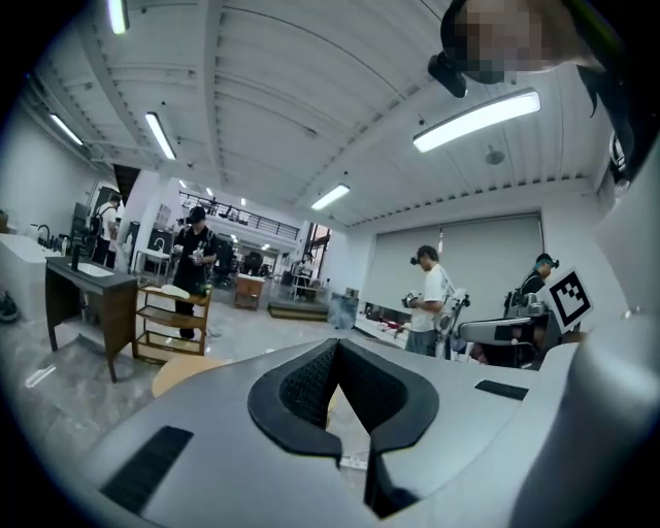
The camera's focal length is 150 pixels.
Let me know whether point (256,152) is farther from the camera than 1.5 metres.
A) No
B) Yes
B
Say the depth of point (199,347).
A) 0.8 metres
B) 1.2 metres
B
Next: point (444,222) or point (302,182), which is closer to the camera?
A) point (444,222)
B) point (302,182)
A
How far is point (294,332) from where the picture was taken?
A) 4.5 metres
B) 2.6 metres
B
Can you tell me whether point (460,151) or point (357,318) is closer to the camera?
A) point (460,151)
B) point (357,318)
A
